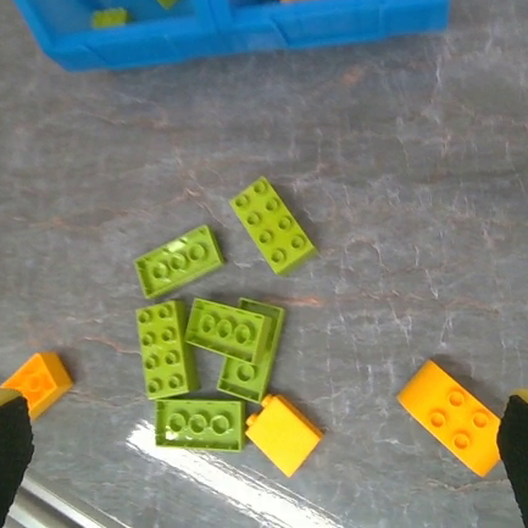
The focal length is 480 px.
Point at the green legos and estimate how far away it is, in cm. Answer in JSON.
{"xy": [226, 329], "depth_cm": 32.6}
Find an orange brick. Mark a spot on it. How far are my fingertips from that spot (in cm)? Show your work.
Where the fingertips would meet: pixel (264, 410), depth ≈ 9.3 cm
Orange brick: pixel (282, 433), depth ≈ 30.0 cm
Ahead = object depth − fingertip depth = 30.0 − 9.3 = 20.7 cm
Right of the fingertips ≈ 1.2 cm
Down from the fingertips ≈ 9.2 cm
Straight-line distance = √(ahead² + right² + down²) = √(20.7² + 1.2² + 9.2²) = 22.7 cm
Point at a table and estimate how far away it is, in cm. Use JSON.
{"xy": [477, 188], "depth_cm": 31.0}
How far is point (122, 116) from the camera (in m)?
0.41
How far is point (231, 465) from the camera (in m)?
0.32
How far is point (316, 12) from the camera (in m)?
0.31
